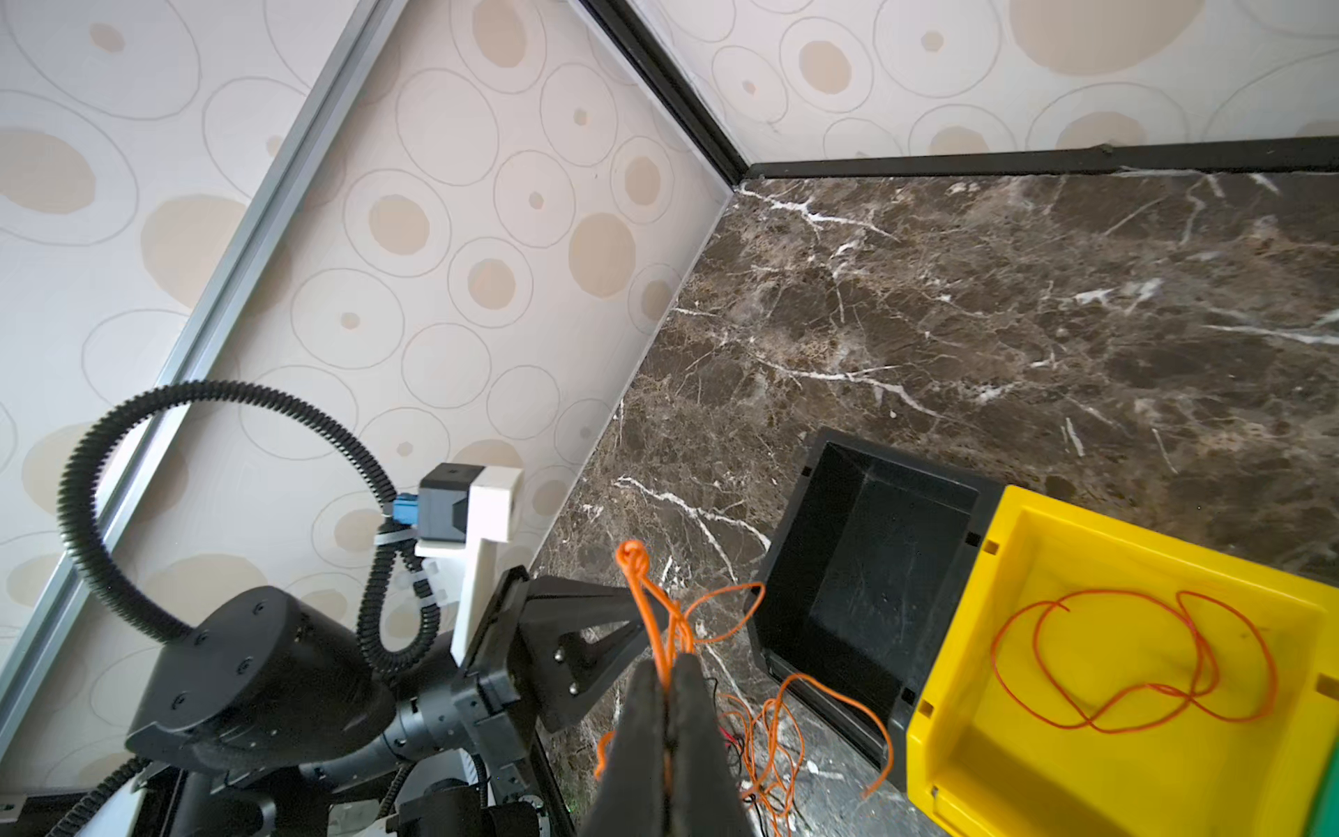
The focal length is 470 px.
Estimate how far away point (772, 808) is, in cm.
35.2
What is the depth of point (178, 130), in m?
0.40
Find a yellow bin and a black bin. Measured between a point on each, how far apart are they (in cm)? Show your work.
Yellow bin: pixel (1001, 774), depth ≈ 27.5 cm
Black bin: pixel (872, 556), depth ≈ 36.7 cm
Gap across the image ≈ 10.1 cm
Depth gap = 36.7 − 27.5 = 9.2 cm
Distance = √(gap across the image² + depth gap²) = √(10.1² + 9.2²) = 13.7 cm
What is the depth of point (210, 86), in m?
0.41
